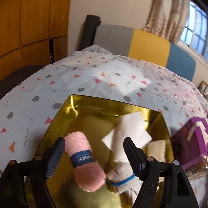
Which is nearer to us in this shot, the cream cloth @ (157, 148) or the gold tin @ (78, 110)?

cream cloth

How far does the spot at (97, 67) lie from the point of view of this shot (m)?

0.494

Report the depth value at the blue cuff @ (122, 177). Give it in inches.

5.0

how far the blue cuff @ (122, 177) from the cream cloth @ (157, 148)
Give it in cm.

11.4

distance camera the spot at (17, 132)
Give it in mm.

190

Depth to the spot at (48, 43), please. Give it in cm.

84.7

